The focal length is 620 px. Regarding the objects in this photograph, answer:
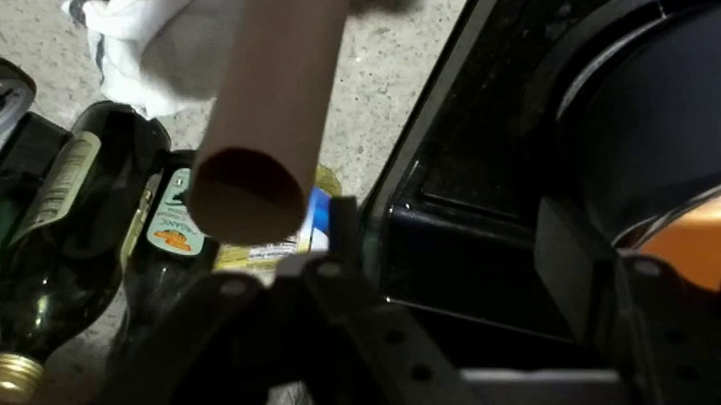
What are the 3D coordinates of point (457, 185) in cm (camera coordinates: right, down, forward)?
(8.2, -1.5, 53.5)

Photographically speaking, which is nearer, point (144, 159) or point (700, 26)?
point (700, 26)

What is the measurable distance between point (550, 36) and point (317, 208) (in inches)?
9.80

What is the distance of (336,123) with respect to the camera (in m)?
0.547

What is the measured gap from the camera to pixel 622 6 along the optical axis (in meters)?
0.390

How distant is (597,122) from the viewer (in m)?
0.413

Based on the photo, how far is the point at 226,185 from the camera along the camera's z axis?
213mm

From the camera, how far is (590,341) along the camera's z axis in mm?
144

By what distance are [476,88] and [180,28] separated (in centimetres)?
21.2

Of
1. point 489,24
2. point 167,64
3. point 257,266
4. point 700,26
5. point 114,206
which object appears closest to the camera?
point 700,26

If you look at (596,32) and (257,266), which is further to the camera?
(257,266)

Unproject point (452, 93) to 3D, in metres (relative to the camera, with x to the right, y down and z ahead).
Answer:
(0.067, -0.080, 0.454)

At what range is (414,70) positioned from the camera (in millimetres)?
497

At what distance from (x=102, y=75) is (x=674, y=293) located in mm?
450

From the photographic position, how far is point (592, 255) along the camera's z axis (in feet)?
0.447

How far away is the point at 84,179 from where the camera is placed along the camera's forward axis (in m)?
0.478

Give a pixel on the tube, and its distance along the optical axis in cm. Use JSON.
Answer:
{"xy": [294, 36], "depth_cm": 21.5}

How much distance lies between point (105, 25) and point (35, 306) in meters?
0.202
